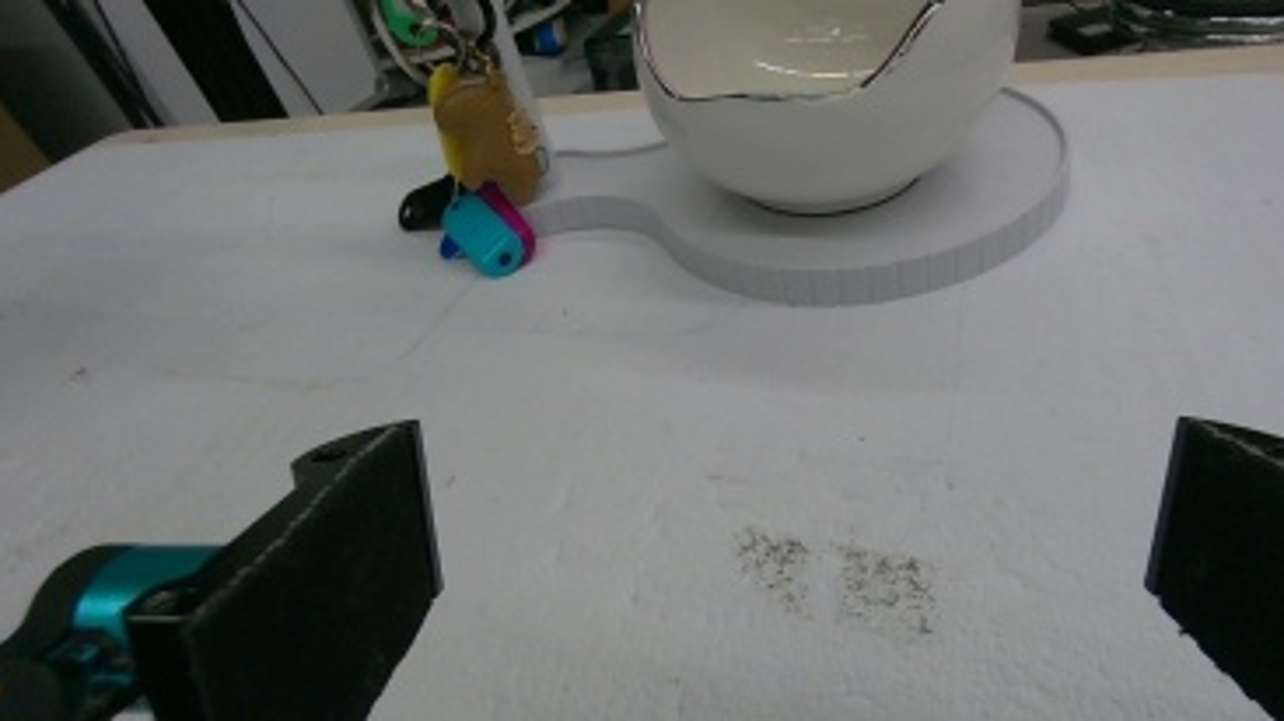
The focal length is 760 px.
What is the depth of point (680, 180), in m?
0.331
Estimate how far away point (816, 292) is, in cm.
26.8
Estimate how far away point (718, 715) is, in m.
0.168
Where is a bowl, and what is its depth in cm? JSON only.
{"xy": [816, 96], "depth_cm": 23.0}
